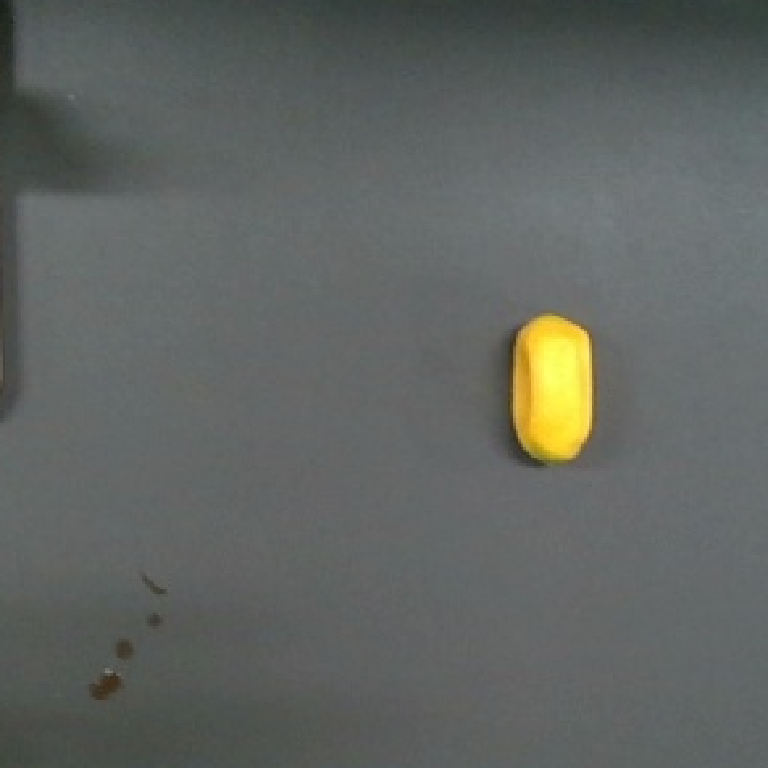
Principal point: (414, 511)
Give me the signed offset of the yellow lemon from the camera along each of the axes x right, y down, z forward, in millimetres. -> (76, -67, 556)
